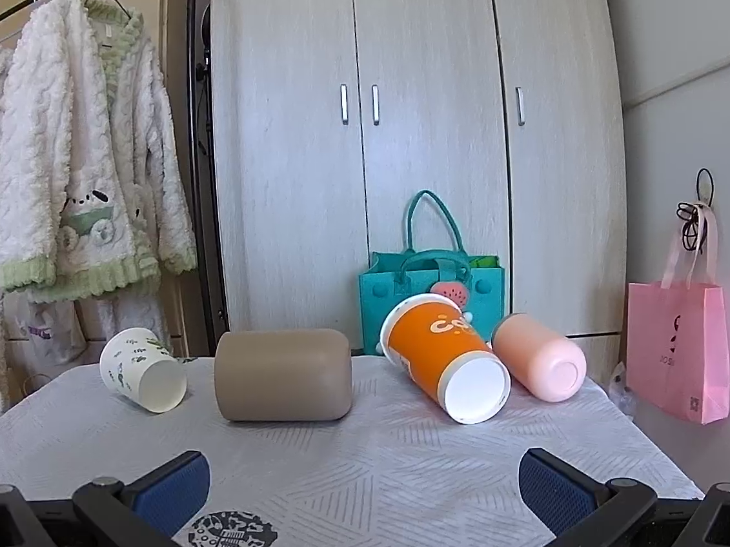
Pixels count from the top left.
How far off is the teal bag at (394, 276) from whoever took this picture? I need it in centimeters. 92.6 cm
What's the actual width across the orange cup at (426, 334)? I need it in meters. 0.066 m
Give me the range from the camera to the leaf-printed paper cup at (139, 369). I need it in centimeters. 39.3 cm
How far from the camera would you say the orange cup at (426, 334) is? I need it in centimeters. 41.2 cm
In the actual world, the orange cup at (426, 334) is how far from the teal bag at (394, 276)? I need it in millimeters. 529 mm
